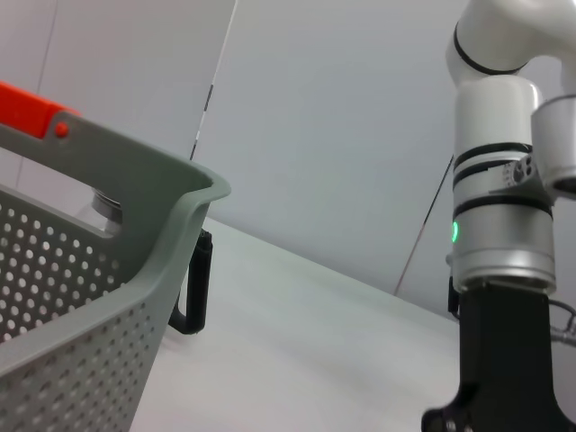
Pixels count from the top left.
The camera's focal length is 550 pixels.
I'm trying to tell which is farther from the camera, the point at 305,391 or the point at 184,97.
The point at 184,97
What depth does the camera see the point at 97,19 at?
574 mm
does the point at 447,313 exceed 500 mm in distance from the camera
Yes
